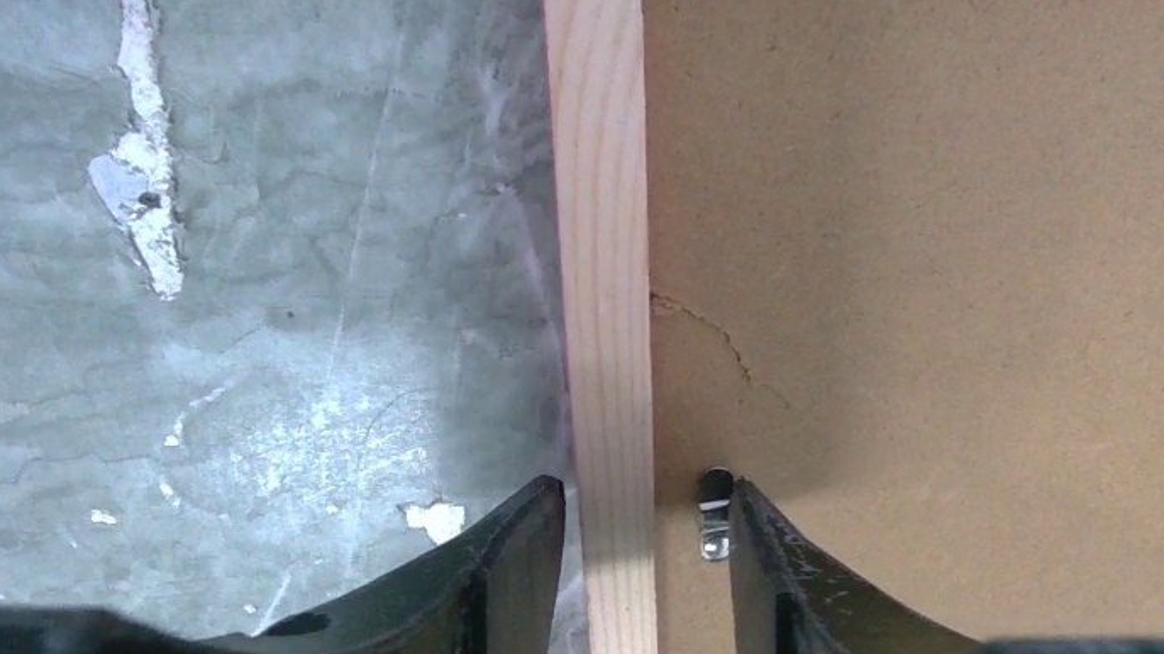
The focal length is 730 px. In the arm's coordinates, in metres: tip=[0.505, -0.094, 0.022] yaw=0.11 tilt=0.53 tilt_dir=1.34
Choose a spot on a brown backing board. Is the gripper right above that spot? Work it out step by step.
Brown backing board: pixel (1020, 205)
Going straight down, the gripper lands at: (642, 490)
Offset right in the picture ≈ 0.072 m
Offset up in the picture ≈ 0.056 m
Picture right, in the arm's axes = (cos(yaw), sin(yaw)) = (cos(0.11), sin(0.11)) = (0.994, 0.110)
Picture up, in the arm's axes = (-sin(yaw), cos(yaw)) = (-0.110, 0.994)
Move = offset right × picture right + offset up × picture up = 0.072 × (0.994, 0.110) + 0.056 × (-0.110, 0.994) = (0.065, 0.064) m
Target = tip + move = (0.505, -0.094) + (0.065, 0.064) = (0.570, -0.030) m
Length of the move = √(0.065² + 0.064²) = 0.091 m
Lined up (within 0.02 m)? 0.091 ≥ 0.02, so no
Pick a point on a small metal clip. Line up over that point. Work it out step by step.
Small metal clip: pixel (717, 483)
Going straight down, the gripper lands at: (642, 490)
Offset right in the picture ≈ 0.016 m
Offset up in the picture ≈ 0.000 m
Picture right, in the arm's axes = (cos(yaw), sin(yaw)) = (cos(0.11), sin(0.11)) = (0.994, 0.110)
Picture up, in the arm's axes = (-sin(yaw), cos(yaw)) = (-0.110, 0.994)
Move = offset right × picture right + offset up × picture up = 0.016 × (0.994, 0.110) + 0.000 × (-0.110, 0.994) = (0.016, 0.002) m
Target = tip + move = (0.505, -0.094) + (0.016, 0.002) = (0.521, -0.092) m
Length of the move = √(0.016² + 0.002²) = 0.016 m
Lined up already (within 0.02 m)? 0.016 < 0.02, so yes
